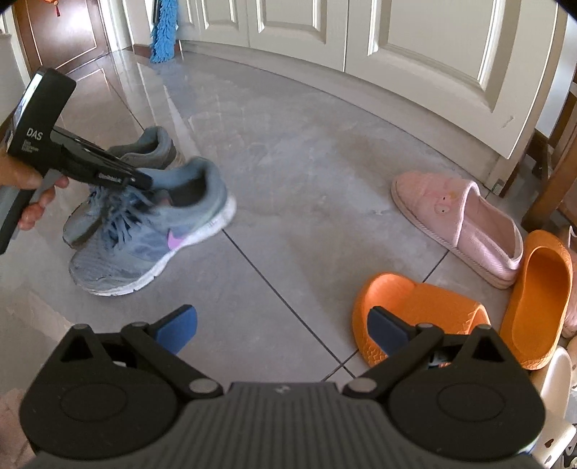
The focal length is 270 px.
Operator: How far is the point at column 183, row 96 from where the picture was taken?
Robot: 26.4 inches
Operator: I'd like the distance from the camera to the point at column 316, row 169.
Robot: 17.0 inches
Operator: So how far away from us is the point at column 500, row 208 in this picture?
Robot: 14.8 inches
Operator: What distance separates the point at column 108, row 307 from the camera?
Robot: 11.3 inches
